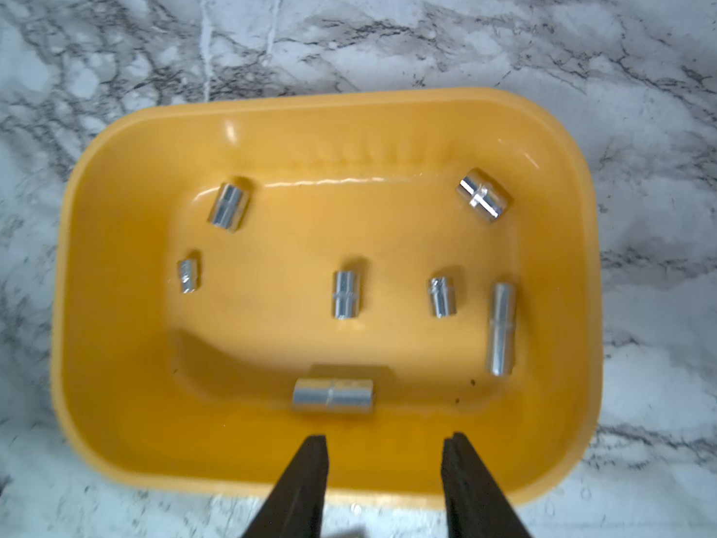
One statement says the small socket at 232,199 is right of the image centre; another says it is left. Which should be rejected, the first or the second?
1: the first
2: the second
1
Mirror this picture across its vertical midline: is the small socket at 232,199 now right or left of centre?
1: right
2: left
1
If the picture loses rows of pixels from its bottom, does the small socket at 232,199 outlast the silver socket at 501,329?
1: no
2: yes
2
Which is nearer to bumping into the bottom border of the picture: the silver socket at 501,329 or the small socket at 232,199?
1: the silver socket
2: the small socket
1
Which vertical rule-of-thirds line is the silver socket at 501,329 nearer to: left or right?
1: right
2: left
1
